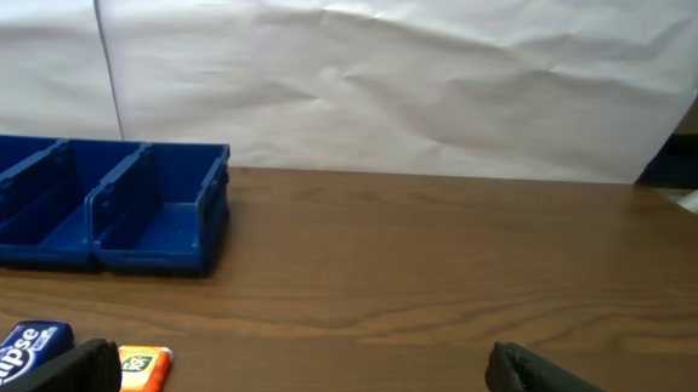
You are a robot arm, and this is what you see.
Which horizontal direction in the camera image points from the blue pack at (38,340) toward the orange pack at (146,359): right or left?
right
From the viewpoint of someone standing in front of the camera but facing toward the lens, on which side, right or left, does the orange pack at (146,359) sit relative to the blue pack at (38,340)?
left
